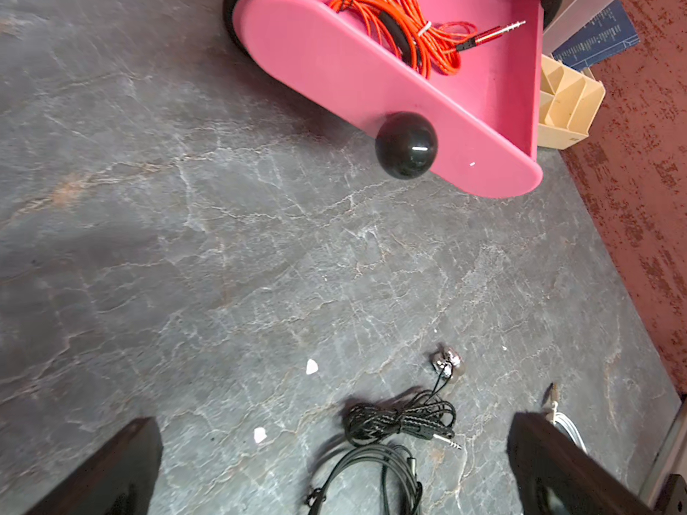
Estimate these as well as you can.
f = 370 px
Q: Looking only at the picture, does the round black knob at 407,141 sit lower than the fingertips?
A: No.
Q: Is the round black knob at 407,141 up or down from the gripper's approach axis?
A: Up.
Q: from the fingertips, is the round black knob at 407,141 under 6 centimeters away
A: No.
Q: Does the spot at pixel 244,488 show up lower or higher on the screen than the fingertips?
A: Lower.
